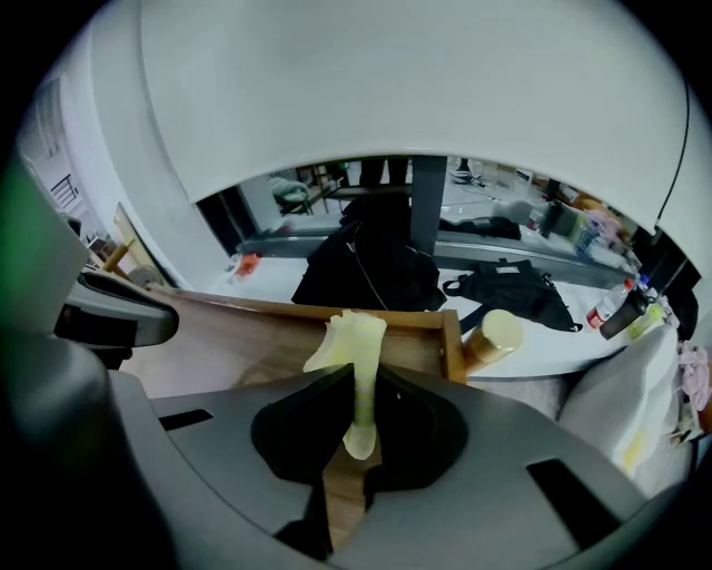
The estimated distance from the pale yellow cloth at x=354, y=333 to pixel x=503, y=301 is 49.2 cm.
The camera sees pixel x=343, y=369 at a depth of 9.7 cm.
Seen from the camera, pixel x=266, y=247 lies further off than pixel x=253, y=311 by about 55.9 cm.
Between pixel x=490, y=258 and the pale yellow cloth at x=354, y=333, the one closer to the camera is the pale yellow cloth at x=354, y=333.
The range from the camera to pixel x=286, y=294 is 55.8 cm.
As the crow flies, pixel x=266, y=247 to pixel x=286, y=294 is 31.4 cm.
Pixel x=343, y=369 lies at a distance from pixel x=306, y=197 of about 141.9 cm.
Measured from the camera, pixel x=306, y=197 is 122.7 cm away.
